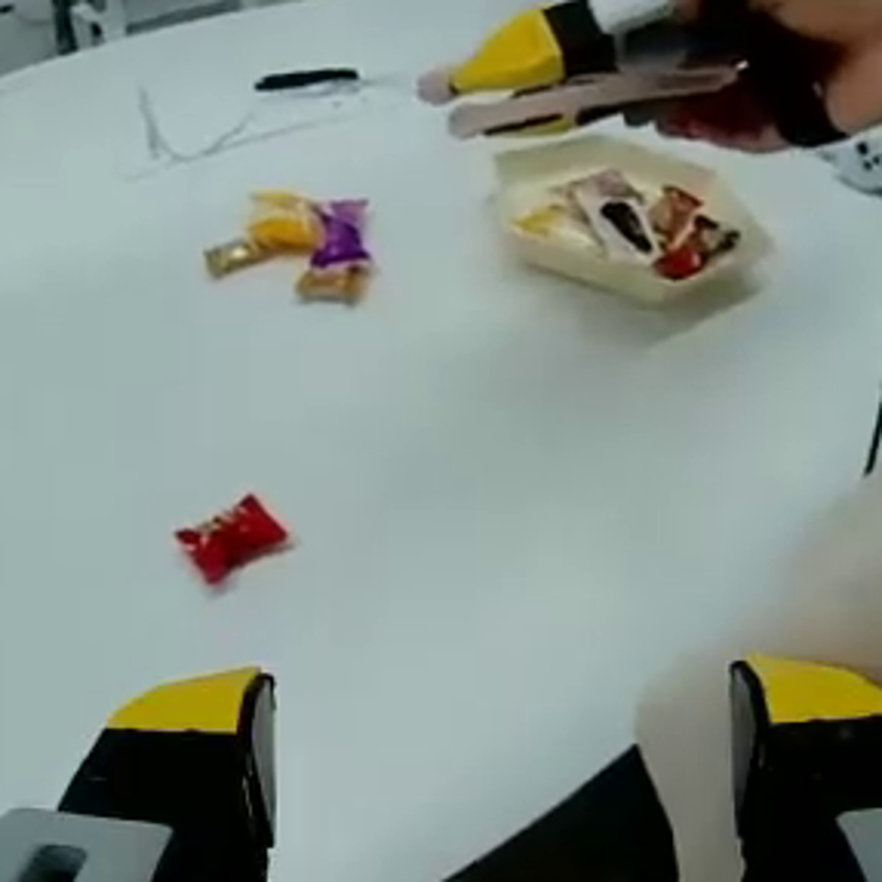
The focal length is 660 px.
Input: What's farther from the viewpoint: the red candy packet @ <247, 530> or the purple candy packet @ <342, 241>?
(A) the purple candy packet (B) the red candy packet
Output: (A) the purple candy packet
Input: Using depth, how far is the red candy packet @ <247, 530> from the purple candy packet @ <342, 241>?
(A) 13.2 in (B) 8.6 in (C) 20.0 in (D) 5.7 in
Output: (B) 8.6 in
